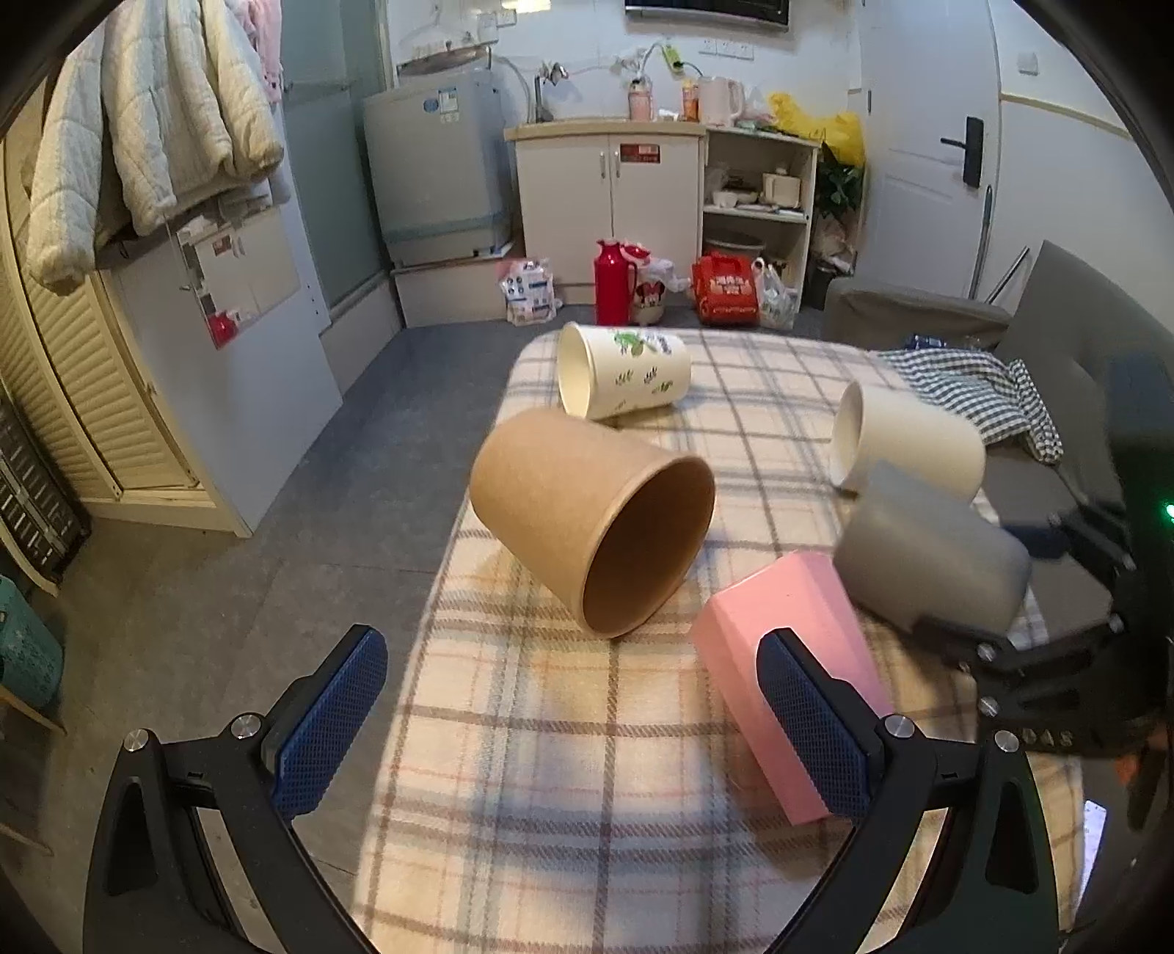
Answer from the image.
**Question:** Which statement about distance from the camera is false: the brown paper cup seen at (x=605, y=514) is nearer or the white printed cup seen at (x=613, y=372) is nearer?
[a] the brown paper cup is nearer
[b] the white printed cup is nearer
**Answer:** [b] the white printed cup is nearer

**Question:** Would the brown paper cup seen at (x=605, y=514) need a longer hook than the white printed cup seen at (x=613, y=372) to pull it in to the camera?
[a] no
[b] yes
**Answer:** [a] no

